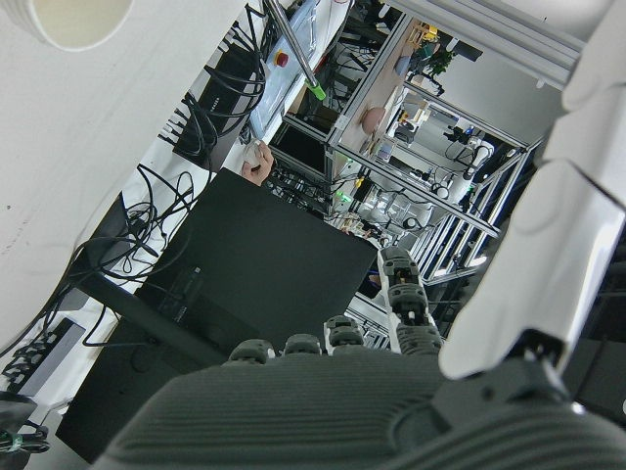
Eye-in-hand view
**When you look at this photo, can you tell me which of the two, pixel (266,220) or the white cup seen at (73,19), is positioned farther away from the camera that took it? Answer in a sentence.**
Of pixel (266,220) and the white cup seen at (73,19), the one sitting further away is pixel (266,220).

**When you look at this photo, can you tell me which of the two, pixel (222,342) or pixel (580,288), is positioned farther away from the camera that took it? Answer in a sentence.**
Of pixel (222,342) and pixel (580,288), the one sitting further away is pixel (222,342).

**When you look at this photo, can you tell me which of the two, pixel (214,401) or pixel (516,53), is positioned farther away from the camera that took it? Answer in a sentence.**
Of pixel (214,401) and pixel (516,53), the one sitting further away is pixel (516,53).

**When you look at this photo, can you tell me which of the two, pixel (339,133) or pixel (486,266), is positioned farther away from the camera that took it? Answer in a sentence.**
Of pixel (339,133) and pixel (486,266), the one sitting further away is pixel (339,133).

